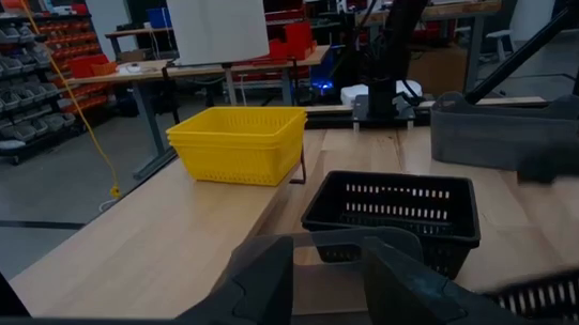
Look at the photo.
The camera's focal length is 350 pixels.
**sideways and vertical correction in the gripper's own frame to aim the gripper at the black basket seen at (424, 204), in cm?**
right 12.8 cm / down 8.9 cm

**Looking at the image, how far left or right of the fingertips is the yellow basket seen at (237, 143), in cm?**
left 8.8 cm

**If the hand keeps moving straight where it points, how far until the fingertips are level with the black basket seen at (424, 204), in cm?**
~27.2 cm

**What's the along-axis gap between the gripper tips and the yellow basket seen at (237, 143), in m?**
~0.308 m

